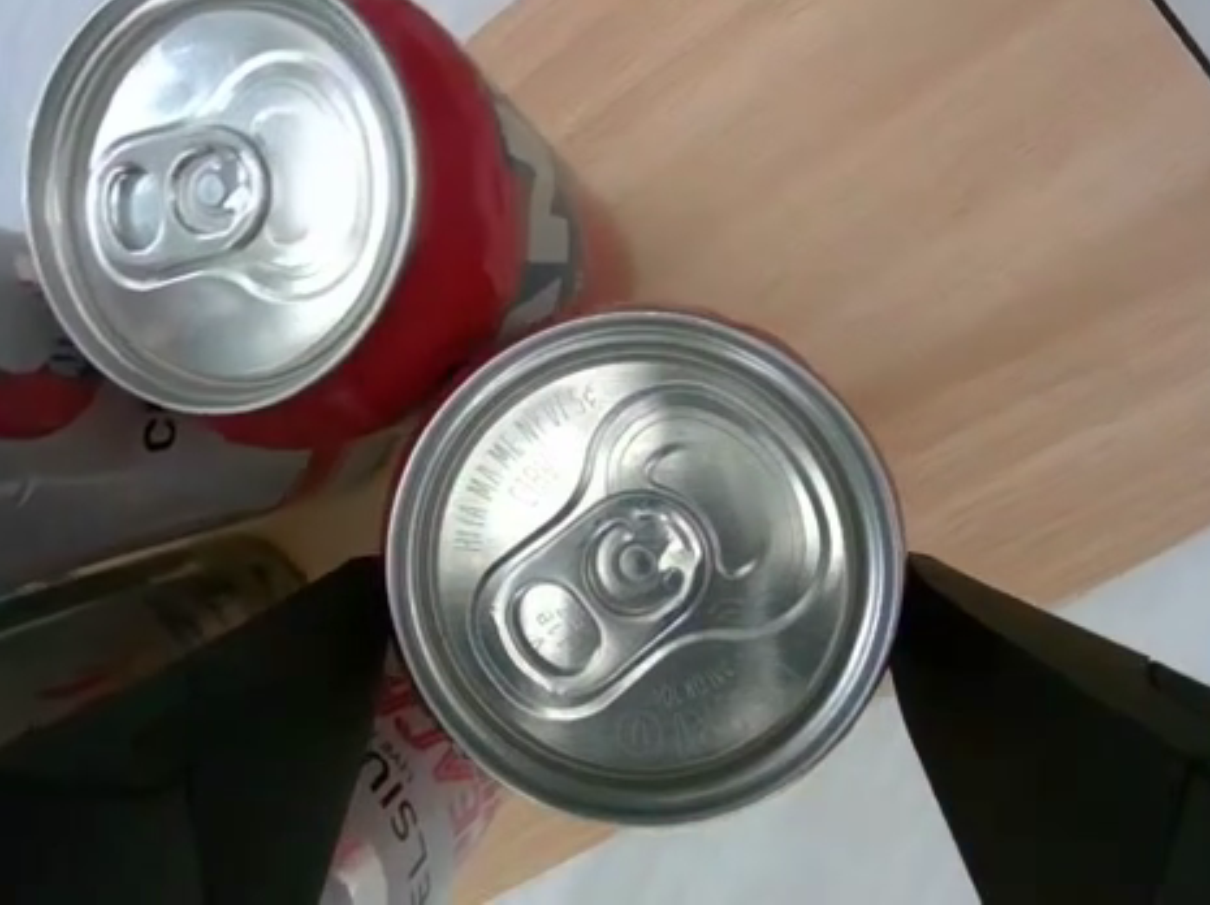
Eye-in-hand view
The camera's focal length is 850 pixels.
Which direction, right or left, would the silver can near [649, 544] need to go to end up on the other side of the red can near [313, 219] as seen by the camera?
left
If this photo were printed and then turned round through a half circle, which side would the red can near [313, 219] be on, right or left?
right
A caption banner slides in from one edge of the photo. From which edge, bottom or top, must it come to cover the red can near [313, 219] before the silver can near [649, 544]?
top
